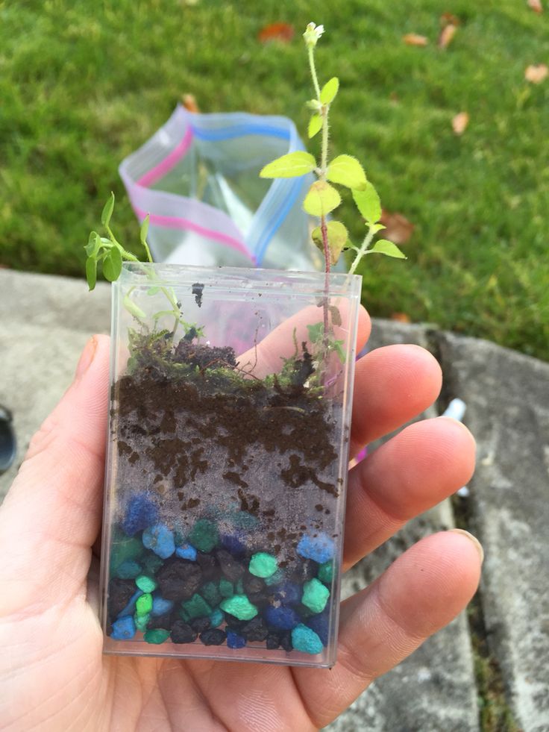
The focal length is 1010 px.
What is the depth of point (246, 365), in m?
0.211
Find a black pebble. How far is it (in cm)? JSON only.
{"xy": [119, 595], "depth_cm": 20.8}
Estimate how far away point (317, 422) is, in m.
0.208
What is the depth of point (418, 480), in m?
0.225
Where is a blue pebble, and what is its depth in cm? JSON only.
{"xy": [139, 515], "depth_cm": 20.7}
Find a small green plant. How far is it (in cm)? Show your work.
Position in the image: (336, 175)
Endpoints: (309, 23), (356, 269)
Apparent size = sqrt((356 - 309)^2 + (269 - 23)^2) = 250 px
Real size: about 4.8 cm
Distance from the camera = focal length * real size / apparent size = 1010 * 4.8 / 250 = 19.4 cm
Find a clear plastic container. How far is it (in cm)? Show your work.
Position in the image: (227, 463)
Endpoints: (215, 657), (239, 269)
Apparent size = sqrt((239 - 215)^2 + (657 - 269)^2) = 389 px
Real size: about 8.0 cm
Distance from the camera = focal length * real size / apparent size = 1010 * 8.0 / 389 = 20.8 cm
